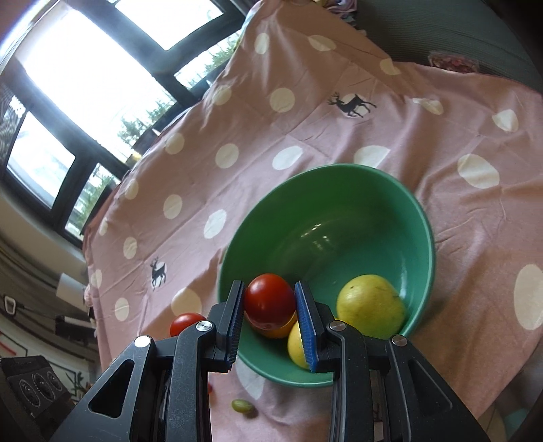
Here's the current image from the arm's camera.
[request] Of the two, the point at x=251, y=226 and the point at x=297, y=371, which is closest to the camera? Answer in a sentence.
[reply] Of the point at x=251, y=226 and the point at x=297, y=371, the lower depth value goes to the point at x=297, y=371.
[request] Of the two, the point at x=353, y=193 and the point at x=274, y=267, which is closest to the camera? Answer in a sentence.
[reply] Of the point at x=353, y=193 and the point at x=274, y=267, the lower depth value goes to the point at x=353, y=193.
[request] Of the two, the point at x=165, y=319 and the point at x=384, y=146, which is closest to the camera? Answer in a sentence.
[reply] Of the point at x=165, y=319 and the point at x=384, y=146, the lower depth value goes to the point at x=384, y=146.
